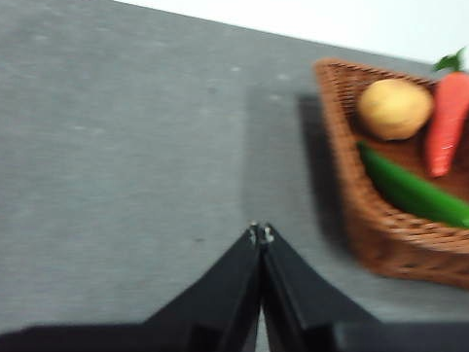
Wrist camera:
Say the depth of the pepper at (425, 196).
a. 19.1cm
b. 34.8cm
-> b. 34.8cm
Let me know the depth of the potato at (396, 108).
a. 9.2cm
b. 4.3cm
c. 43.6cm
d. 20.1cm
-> c. 43.6cm
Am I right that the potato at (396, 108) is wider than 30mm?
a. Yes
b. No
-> a. Yes
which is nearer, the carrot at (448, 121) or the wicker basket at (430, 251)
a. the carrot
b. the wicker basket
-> b. the wicker basket
